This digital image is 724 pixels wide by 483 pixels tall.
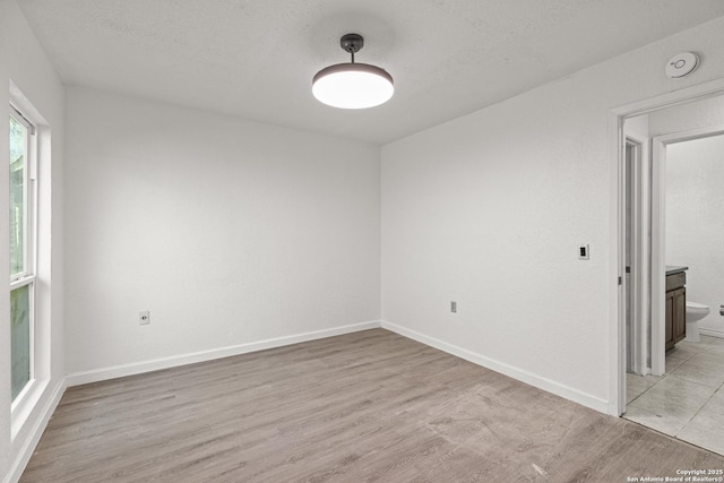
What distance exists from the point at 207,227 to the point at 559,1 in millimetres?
3342

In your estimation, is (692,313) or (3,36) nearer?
(3,36)

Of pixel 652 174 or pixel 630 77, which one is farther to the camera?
pixel 652 174

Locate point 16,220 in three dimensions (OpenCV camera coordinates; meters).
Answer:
(-2.18, -0.14, 2.21)

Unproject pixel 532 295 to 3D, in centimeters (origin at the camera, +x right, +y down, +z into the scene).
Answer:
(146, 47, 301)

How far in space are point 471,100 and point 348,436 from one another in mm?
2938

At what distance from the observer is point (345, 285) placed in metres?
4.55

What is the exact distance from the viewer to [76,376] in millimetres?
2973

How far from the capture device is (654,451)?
80.4 inches

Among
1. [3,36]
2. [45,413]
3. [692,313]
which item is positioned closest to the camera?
[3,36]

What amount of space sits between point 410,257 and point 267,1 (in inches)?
123

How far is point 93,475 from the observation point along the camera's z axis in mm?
1866

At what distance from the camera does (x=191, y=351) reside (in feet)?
11.5

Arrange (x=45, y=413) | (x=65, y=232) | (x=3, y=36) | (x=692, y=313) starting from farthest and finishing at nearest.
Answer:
(x=692, y=313) > (x=65, y=232) > (x=45, y=413) > (x=3, y=36)

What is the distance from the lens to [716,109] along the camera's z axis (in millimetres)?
2982

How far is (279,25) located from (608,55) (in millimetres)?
2224

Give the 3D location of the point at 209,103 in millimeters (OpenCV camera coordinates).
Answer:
(-1448, -1313, 3328)

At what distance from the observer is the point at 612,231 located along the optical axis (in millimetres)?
2461

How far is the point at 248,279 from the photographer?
382 cm

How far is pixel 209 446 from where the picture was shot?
2137 millimetres

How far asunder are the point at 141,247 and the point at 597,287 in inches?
151

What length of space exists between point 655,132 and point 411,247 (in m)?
2.58

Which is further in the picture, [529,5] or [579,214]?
[579,214]
